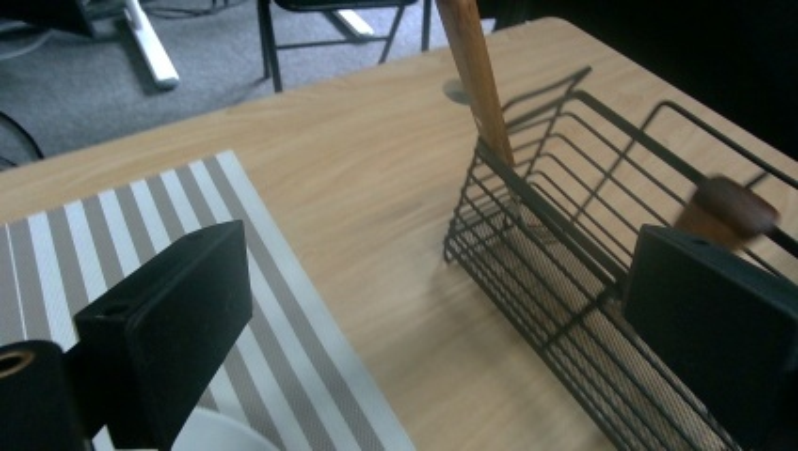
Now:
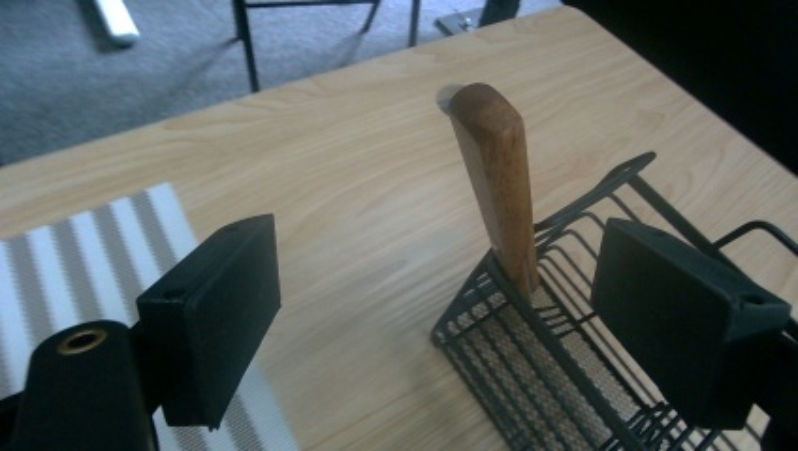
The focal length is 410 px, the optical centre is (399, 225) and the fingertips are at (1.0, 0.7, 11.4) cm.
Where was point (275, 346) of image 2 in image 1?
[317, 262]
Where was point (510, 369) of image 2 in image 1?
[515, 277]
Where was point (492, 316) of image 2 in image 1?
[497, 236]
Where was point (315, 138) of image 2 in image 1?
[345, 118]
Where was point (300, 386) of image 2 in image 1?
[339, 288]
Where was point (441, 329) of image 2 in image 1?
[454, 244]
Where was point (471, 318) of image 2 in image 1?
[477, 237]
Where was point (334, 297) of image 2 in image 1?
[363, 228]
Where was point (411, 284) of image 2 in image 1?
[427, 219]
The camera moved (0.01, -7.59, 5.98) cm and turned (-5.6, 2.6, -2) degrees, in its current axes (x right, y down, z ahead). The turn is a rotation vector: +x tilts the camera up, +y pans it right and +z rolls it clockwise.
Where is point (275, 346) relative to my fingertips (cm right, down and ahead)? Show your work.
Match in image 1: (317, 262)
Lens distortion: small
With the camera's turn undone = (317, 262) rotated by (5.6, -2.6, 2) degrees = (297, 219)
Disparity in y = 219 - 346 = -127 px
Pixels from centre = 219 - 225 = -6 px
Depth = (focal length · move down - pixels from centre · move ahead) / disparity = (410 · (-7.59) - (-6) · 5.98) / (-127) = (-3111.9 - (-35.88)) / (-127) = -3076.02 / (-127) = 24.2 cm
Right of the camera = (x - centre x) · depth / focal length = (275 - 399) · 24.2 / 410 = -7.3 cm
Down from the camera = (y - centre y) · depth / focal length = (346 - 225) · 24.2 / 410 = 7.1 cm
From the fingertips = (right, down, depth) - fingertips = (-7.3, 7.1, 24.2) - (1.0, 0.7, 11.4) = (-8.3, 6.4, 12.8) cm
Would closing now pinch that exact spot? no
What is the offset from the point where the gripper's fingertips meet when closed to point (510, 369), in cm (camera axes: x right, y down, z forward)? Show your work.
Match in image 1: (515, 277)
Lens distortion: small
With the camera's turn undone = (515, 277) rotated by (5.6, -2.6, 2) degrees = (493, 240)
Disparity in y = 240 - 369 = -129 px
Pixels from centre = 240 - 225 = 15 px
Depth = (focal length · move down - pixels from centre · move ahead) / disparity = (410 · (-7.59) - 15 · 5.98) / (-129) = (-3111.9 - 89.7) / (-129) = -3201.6 / (-129) = 24.8 cm
Right of the camera = (x - centre x) · depth / focal length = (510 - 399) · 24.8 / 410 = 6.7 cm
Down from the camera = (y - centre y) · depth / focal length = (369 - 225) · 24.8 / 410 = 8.7 cm
From the fingertips = (right, down, depth) - fingertips = (6.7, 8.7, 24.8) - (1.0, 0.7, 11.4) = (5.7, 8.0, 13.4) cm
Would closing now pinch that exact spot? no
